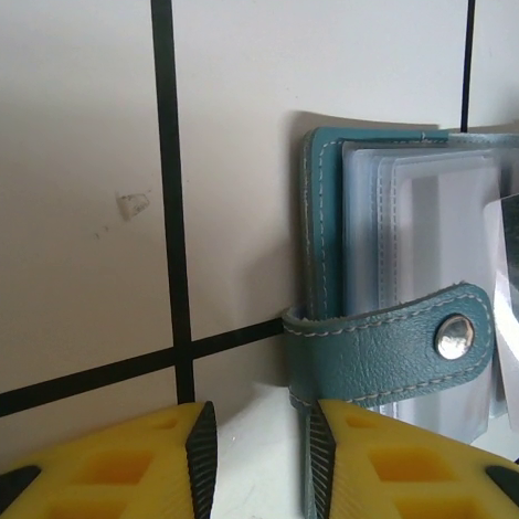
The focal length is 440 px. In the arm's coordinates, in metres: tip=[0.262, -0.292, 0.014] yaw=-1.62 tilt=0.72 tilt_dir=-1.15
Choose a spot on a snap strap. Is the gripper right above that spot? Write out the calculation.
Snap strap: at (391, 345)
Where the gripper would land: (244, 407)
Gap right in the picture ≈ 0.020 m
Gap up in the picture ≈ 0.017 m
Picture right, in the arm's axes = (cos(yaw), sin(yaw)) = (cos(-1.62), sin(-1.62)) = (-0.049, -0.999)
Picture up, in the arm's axes = (-sin(yaw), cos(yaw)) = (0.999, -0.049)
Move = gap right * picture right + gap up * picture up = 0.020 * (-0.049, -0.999) + 0.017 * (0.999, -0.049) = (0.016, -0.021) m
Target = tip + move = (0.262, -0.292) + (0.016, -0.021) = (0.278, -0.313) m
Distance to move = sqrt(0.016^2 + (-0.021)^2) = 0.026 m
Lined up (within 0.02 m)? 0.026 >= 0.02, so no
